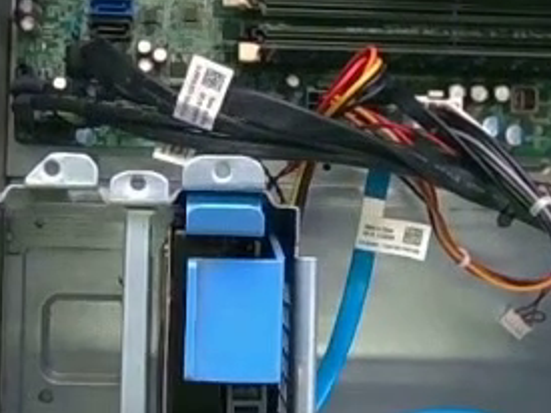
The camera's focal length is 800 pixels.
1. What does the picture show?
It shows the inside of a computer case, with a green circuit board, bundled cables, metal brackets and a blue plastic part.
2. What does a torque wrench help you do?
It helps you tighten a bolt or nut to a set amount of torque.
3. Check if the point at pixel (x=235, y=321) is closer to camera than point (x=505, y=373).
Yes.
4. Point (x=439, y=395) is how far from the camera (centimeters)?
About 33.8 cm.
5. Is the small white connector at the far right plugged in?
No, it is hanging loose at the end of its wires.
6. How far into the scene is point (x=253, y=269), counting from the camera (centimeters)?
About 17.2 cm.
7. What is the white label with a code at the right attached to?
It is attached to the flat blue cable.
